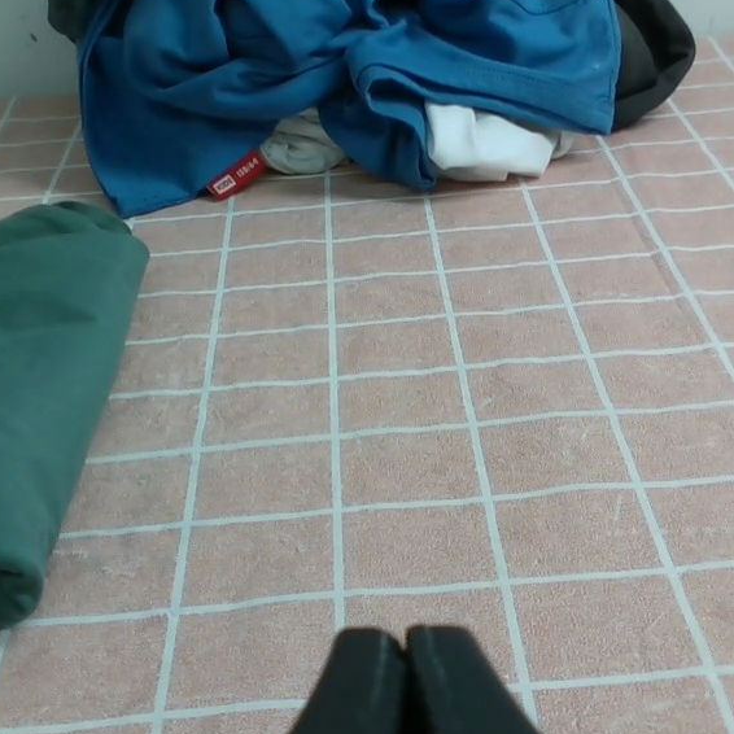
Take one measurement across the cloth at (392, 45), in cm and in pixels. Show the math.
True size: about 26.8 cm
Edges: (80, 74), (616, 25)
Size in the image = sqrt((616 - 80)^2 + (74 - 25)^2) = 538 px
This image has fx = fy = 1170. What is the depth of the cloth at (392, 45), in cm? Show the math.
Depth = focal length * true size / size in the image = 1170 * 26.8 / 538 = 58.3 cm
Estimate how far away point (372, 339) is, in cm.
47.2
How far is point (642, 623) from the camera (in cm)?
33.2
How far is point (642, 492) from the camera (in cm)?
38.0
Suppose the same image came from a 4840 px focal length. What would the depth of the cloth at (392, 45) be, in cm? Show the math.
Depth = focal length * true size / size in the image = 4840 * 26.8 / 538 = 241.1 cm
